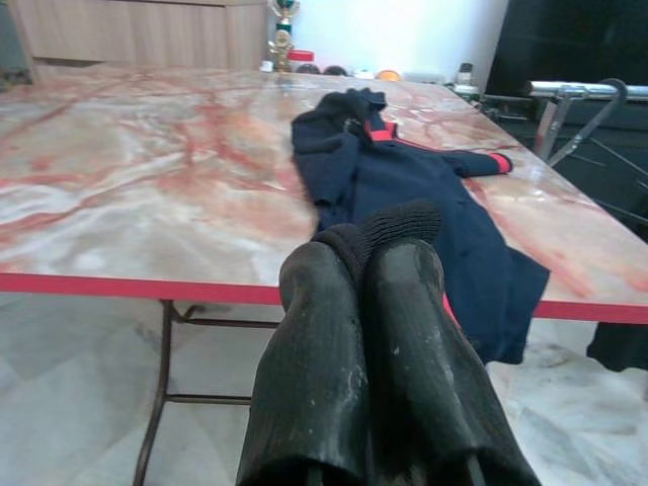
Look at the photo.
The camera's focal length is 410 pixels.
What is the direct line distance between point x=90, y=285 and point x=464, y=221 (centimetres)?
28.0 centimetres
Need depth of point x=500, y=356 from the camera. I need it in centimetres.
27.1 centimetres
Which has the larger depth value, point x=133, y=127 or point x=90, y=285?
Point x=133, y=127
What's the camera depth reading for point x=370, y=253 (centimetres)?
9.0 centimetres
